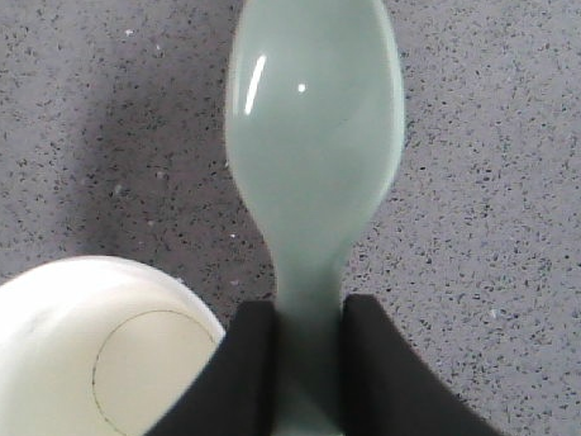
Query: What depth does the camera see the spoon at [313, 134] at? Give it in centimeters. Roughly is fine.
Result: The camera is 13 cm from the spoon at [313, 134].
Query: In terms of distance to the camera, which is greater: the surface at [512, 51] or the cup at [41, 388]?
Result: The surface at [512, 51] is deeper.
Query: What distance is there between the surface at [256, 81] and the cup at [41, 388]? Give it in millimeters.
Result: approx 160 mm
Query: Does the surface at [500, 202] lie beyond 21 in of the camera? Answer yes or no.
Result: No
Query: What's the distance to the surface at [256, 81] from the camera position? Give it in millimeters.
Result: I'd say 127 mm.
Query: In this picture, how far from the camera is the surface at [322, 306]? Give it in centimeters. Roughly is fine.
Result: Close to 11 cm.
